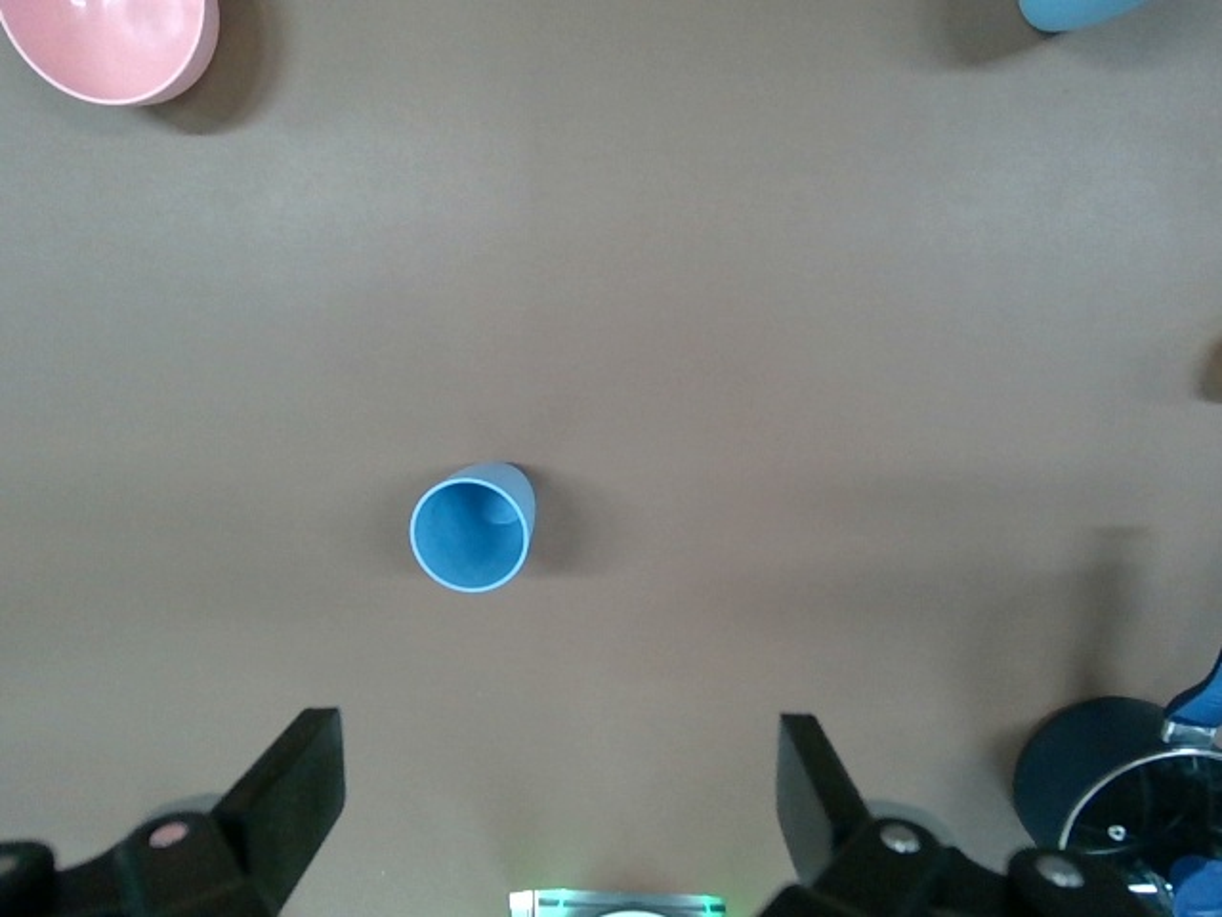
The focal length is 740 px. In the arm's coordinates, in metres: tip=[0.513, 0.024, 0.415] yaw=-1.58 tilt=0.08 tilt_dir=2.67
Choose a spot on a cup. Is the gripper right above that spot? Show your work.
Cup: at (472, 520)
Where the gripper would land: (617, 435)
Offset right in the picture ≈ -0.112 m
Offset up in the picture ≈ -0.062 m
Picture right, in the arm's axes = (cos(yaw), sin(yaw)) = (cos(-1.58), sin(-1.58)) = (-0.009, -1.000)
Picture up, in the arm's axes = (-sin(yaw), cos(yaw)) = (1.000, -0.009)
Move = offset right × picture right + offset up × picture up = -0.112 × (-0.009, -1.000) + (-0.062) × (1.000, -0.009) = (-0.061, 0.113) m
Goal = tip + move = (0.513, 0.024) + (-0.061, 0.113) = (0.452, 0.137) m
Distance to move = √((-0.061)² + 0.113²) = 0.128 m
Lined up (within 0.02 m)? 0.128 ≥ 0.02, so no
